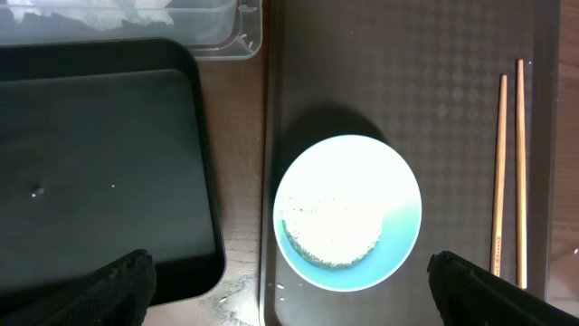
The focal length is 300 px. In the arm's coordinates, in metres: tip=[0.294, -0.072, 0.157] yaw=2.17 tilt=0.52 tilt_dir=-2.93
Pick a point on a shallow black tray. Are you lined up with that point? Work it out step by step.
Shallow black tray: pixel (99, 155)
Spot straight below the gripper: (249, 205)
Offset right in the picture ~ -0.119 m
Offset up in the picture ~ 0.042 m
Picture right, in the arm's axes = (cos(yaw), sin(yaw)) = (cos(2.17), sin(2.17)) = (-0.564, 0.826)
Picture up, in the arm's axes = (-sin(yaw), cos(yaw)) = (-0.826, -0.564)
Move = offset right * picture right + offset up * picture up = -0.119 * (-0.564, 0.826) + 0.042 * (-0.826, -0.564) = (0.032, -0.122) m
Goal = tip + move = (0.294, -0.072) + (0.032, -0.122) = (0.326, -0.194) m
Length of the move = sqrt(0.032**2 + (-0.122)**2) = 0.126 m
Lined up (within 0.02 m)? 0.126 >= 0.02, so no
